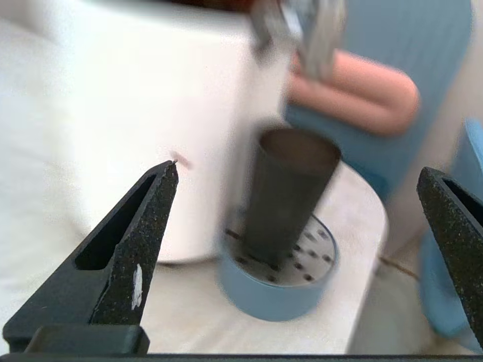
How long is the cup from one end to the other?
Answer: 136 millimeters
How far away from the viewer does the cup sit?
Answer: 327 millimeters
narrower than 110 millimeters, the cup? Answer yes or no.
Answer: yes
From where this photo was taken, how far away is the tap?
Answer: 249 millimeters
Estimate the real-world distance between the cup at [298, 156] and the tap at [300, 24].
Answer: 122 millimeters
